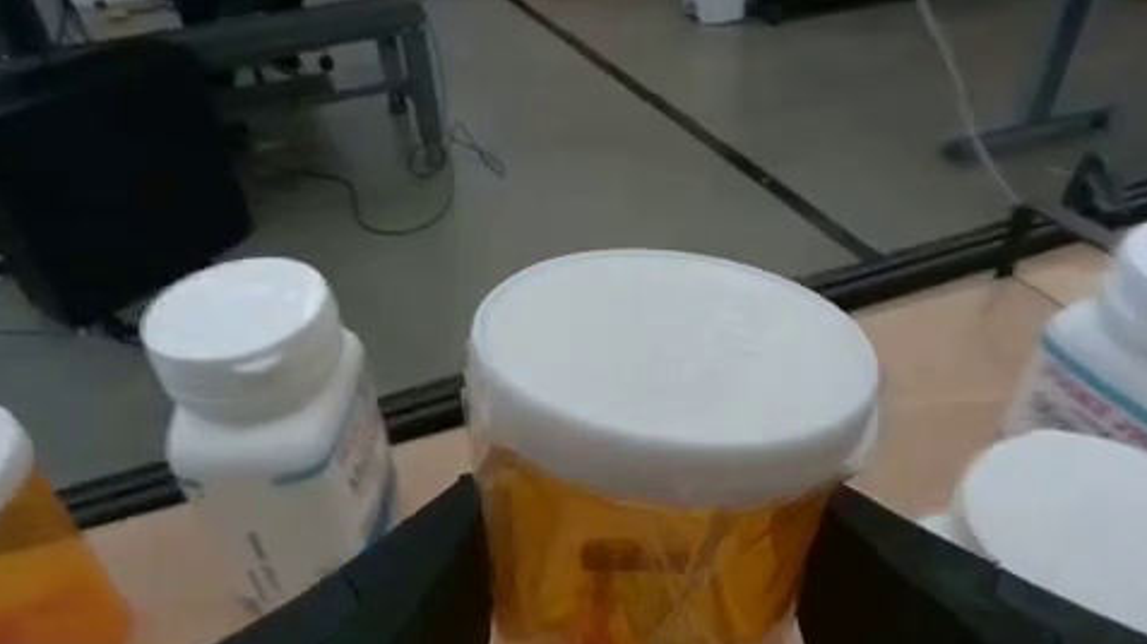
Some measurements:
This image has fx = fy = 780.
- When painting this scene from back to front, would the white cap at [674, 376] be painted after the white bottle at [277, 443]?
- yes
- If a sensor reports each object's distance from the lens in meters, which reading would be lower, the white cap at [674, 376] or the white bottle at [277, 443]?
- the white cap
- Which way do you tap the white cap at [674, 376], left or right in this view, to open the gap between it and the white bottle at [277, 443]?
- right
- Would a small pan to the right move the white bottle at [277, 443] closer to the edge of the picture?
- yes
